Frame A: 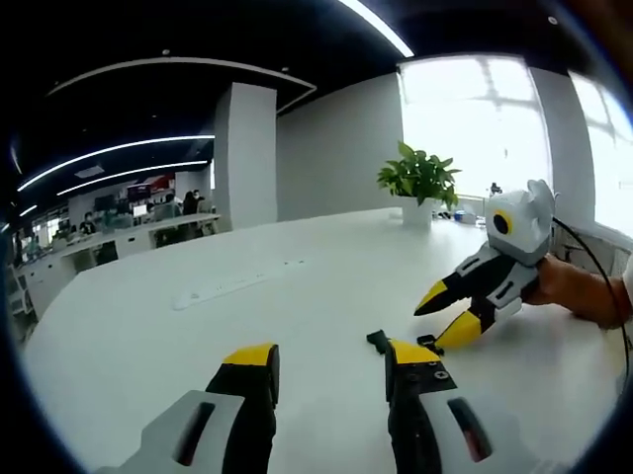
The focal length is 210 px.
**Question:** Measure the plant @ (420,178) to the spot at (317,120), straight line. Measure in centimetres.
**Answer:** The vector from the plant @ (420,178) to the spot at (317,120) has a length of 259.7 cm.

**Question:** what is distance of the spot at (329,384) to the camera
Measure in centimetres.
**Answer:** Along the camera's viewing axis, the spot at (329,384) is 14.5 cm out.

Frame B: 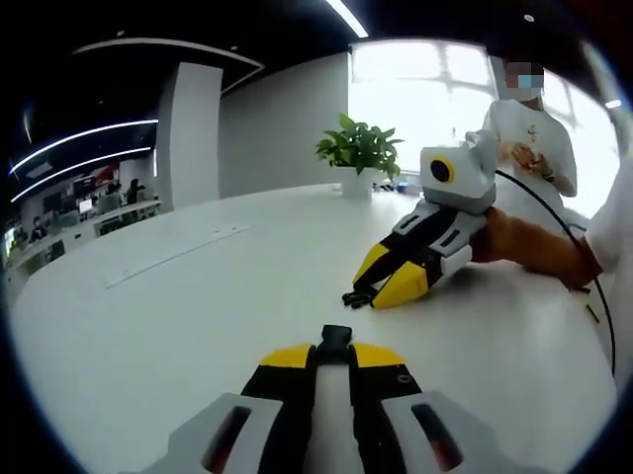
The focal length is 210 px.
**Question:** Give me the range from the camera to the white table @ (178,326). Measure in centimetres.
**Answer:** From the viewpoint of this photo, the white table @ (178,326) is 13.4 cm away.

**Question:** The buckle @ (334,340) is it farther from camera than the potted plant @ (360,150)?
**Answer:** no

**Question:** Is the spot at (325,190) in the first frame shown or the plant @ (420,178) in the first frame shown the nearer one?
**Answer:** Measured from the camera, the closer of the spot at (325,190) in the first frame shown and the plant @ (420,178) in the first frame shown is the plant @ (420,178) in the first frame shown.

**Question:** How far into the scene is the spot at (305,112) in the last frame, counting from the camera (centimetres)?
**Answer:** The spot at (305,112) in the last frame lies at roughly 217.0 cm from the camera.

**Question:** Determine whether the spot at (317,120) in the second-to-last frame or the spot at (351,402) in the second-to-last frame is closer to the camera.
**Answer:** Of the spot at (317,120) in the second-to-last frame and the spot at (351,402) in the second-to-last frame, the one in front from the camera's view is the spot at (351,402) in the second-to-last frame.

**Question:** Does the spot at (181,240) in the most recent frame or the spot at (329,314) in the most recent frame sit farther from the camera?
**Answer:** Of the pair the spot at (181,240) in the most recent frame and the spot at (329,314) in the most recent frame, the one farther out is the spot at (181,240) in the most recent frame.

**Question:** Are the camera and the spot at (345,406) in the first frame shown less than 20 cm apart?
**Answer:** yes

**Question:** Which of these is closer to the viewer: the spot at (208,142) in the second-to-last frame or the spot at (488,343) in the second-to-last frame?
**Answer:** Comparing the spot at (208,142) in the second-to-last frame and the spot at (488,343) in the second-to-last frame, the smaller distance from the camera belongs to the spot at (488,343) in the second-to-last frame.

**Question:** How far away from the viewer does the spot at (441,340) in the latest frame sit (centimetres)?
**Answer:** The picture puts the spot at (441,340) in the latest frame at a depth of 12.6 cm.

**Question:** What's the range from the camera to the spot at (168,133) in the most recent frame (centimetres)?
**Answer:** The spot at (168,133) in the most recent frame has a depth from the camera of 153.3 cm.

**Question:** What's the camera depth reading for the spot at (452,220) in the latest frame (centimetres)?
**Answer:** The estimated depth of the spot at (452,220) in the latest frame from the camera is 19.5 cm.

